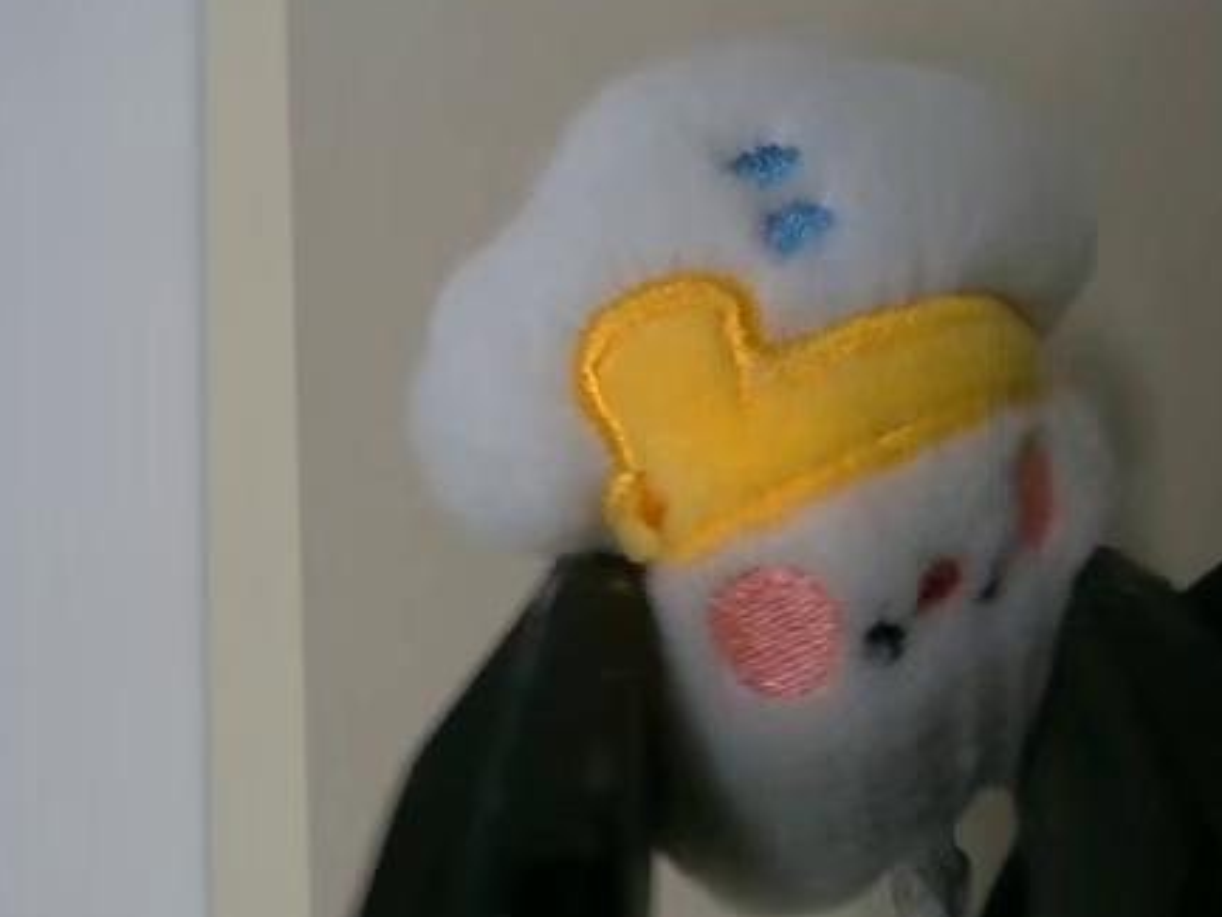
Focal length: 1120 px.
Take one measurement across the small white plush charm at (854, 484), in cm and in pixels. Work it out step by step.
Physical size ≈ 5.9 cm
Edge pixels: (601, 96), (1020, 739)
Apparent size = √((1020 − 601)² + (739 − 96)²) = 767 px
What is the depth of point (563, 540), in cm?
8.5
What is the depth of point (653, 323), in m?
0.078
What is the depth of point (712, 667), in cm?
7.5
